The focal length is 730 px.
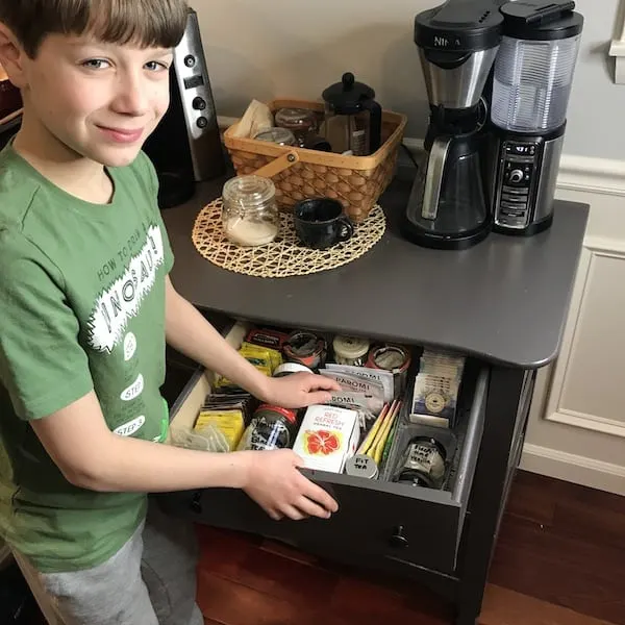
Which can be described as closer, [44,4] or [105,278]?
[44,4]

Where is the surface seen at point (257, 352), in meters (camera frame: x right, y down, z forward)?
(-0.09, 0.07, 1.19)

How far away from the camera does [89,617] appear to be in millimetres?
1008

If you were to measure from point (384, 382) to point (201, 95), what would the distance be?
640 mm

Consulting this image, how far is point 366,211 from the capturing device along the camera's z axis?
127 centimetres

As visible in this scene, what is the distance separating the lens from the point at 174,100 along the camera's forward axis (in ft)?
4.38

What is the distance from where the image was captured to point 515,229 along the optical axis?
4.00ft

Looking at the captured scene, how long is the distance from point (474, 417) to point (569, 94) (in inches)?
22.2

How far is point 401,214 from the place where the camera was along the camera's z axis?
4.30 ft

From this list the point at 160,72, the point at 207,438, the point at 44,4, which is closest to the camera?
the point at 44,4

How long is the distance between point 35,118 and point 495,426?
2.44 ft

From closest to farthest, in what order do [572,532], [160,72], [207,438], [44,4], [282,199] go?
[44,4], [160,72], [207,438], [282,199], [572,532]

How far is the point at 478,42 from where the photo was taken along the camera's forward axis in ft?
3.40

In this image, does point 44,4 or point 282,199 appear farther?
point 282,199

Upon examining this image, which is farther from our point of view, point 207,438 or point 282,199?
point 282,199

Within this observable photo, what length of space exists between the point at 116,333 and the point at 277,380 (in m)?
0.33

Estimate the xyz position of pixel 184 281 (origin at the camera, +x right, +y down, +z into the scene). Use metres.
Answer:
(-0.21, -0.05, 1.19)

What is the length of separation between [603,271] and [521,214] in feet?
0.95

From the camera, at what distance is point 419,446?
1.07m

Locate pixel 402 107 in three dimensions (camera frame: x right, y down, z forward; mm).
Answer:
(170, -385, 1377)

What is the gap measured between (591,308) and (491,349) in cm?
54

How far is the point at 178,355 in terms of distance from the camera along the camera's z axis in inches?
50.9

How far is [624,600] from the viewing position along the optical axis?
57.1 inches
